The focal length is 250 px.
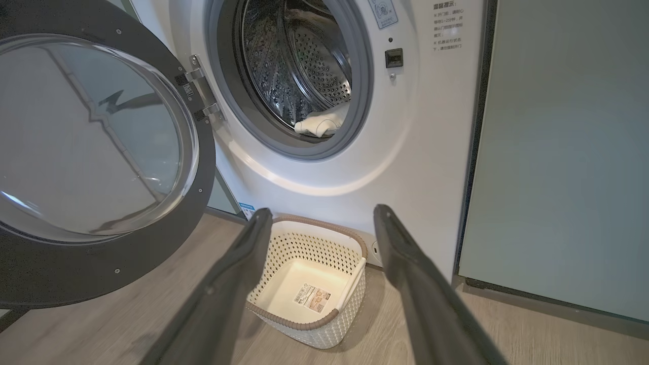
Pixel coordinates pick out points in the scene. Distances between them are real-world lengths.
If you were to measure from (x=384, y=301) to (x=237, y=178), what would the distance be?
452 mm

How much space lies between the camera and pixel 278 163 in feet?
1.756

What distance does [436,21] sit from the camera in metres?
0.243

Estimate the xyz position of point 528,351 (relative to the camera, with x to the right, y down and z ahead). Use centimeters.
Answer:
(35.1, 28.8, 39.7)

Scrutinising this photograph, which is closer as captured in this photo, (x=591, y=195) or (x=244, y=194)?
(x=591, y=195)

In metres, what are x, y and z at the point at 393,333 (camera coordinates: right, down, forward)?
(0.137, 0.291, 0.469)

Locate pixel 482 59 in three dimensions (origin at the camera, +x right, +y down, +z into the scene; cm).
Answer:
(16.7, -12.7, 24.8)

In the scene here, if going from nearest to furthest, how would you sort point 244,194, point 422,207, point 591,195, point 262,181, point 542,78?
point 542,78 < point 591,195 < point 422,207 < point 262,181 < point 244,194

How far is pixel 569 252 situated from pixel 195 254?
901 mm

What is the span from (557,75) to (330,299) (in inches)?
20.87

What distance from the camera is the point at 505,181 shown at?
0.307m

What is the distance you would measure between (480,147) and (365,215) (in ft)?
0.776

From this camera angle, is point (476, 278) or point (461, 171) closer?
point (461, 171)

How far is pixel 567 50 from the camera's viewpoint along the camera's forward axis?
20.7 cm

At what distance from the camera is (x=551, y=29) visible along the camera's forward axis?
20.4 centimetres

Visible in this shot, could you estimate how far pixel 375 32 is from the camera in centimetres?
29.1

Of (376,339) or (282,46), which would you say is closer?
(376,339)

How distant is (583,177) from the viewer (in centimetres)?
26.0

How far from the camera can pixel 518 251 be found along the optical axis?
14.08 inches

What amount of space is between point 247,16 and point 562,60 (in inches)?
18.55

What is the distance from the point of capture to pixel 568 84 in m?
0.221

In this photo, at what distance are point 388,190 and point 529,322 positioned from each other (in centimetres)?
36.1

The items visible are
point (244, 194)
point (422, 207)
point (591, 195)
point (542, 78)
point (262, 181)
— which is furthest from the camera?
point (244, 194)
